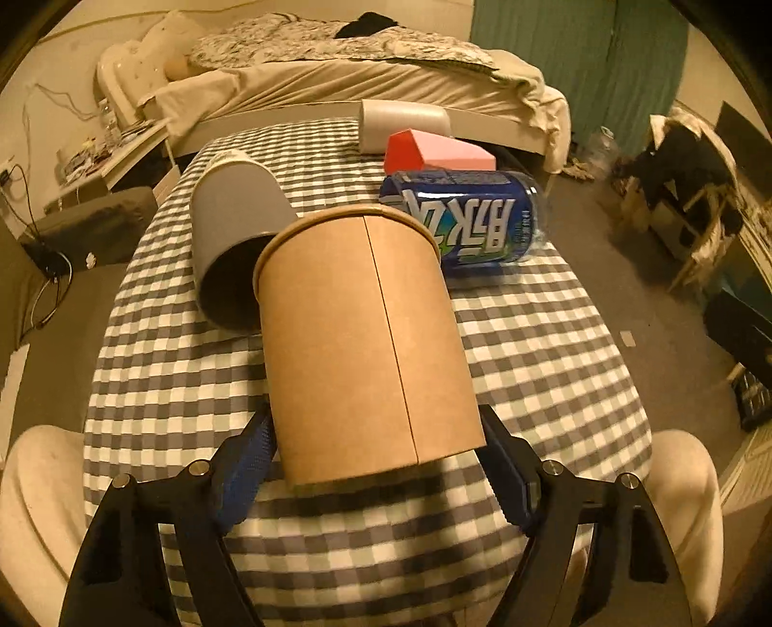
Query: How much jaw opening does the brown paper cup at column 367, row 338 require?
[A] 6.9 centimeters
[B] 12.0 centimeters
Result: [A] 6.9 centimeters
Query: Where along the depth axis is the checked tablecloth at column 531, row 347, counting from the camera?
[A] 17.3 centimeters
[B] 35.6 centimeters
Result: [A] 17.3 centimeters
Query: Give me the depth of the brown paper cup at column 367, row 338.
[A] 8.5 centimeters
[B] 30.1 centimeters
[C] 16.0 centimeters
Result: [A] 8.5 centimeters
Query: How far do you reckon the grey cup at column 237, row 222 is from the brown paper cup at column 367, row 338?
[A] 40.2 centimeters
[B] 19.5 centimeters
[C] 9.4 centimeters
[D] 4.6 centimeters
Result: [C] 9.4 centimeters
